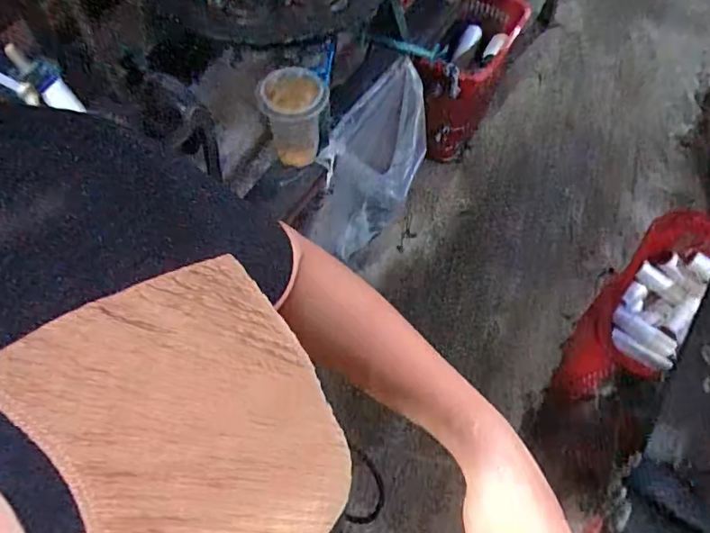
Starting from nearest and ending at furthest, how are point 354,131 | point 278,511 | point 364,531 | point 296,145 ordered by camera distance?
point 278,511 < point 296,145 < point 354,131 < point 364,531

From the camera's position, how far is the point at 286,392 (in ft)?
0.99

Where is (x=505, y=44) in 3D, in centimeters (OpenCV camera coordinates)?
(41.2, -60.6, 145.6)

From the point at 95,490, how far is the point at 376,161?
0.93 metres

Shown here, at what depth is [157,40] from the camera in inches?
31.13

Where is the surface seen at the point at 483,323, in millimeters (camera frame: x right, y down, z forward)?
(388, 173, 1611)

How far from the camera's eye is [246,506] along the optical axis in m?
0.26

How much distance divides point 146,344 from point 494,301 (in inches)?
58.06

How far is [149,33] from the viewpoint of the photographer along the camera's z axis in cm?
78.2

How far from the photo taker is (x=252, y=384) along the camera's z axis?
0.28 m

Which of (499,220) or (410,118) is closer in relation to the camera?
(410,118)

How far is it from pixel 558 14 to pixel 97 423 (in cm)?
218.9

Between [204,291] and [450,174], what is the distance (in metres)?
1.48

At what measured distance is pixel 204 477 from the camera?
0.24 meters

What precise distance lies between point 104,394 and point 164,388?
31 millimetres

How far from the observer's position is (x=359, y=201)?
1.10 meters

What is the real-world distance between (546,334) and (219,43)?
1200 mm

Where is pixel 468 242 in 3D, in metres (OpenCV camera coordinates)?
(0.354, -0.074, 1.655)

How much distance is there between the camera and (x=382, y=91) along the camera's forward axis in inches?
39.00

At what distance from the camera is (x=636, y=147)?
1.78m

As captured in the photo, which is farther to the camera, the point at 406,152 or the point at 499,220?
the point at 499,220

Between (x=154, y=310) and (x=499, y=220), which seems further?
(x=499, y=220)

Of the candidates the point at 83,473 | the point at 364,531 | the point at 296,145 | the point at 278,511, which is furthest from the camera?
the point at 364,531
